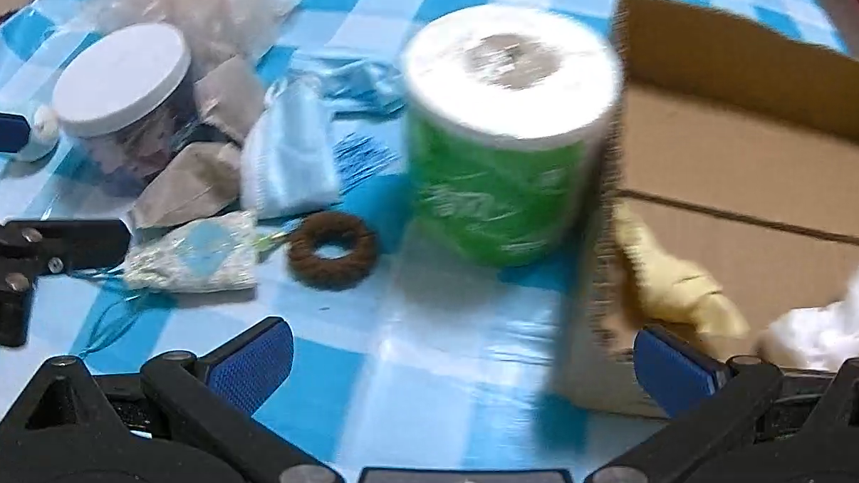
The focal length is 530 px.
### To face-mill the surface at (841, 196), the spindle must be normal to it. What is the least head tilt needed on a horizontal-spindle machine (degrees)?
88°

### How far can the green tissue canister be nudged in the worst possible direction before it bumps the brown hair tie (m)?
0.023 m

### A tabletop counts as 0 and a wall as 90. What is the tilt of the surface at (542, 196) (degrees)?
90°

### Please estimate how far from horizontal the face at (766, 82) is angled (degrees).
86°

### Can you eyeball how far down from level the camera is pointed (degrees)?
56°

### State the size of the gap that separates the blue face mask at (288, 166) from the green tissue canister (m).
0.042 m

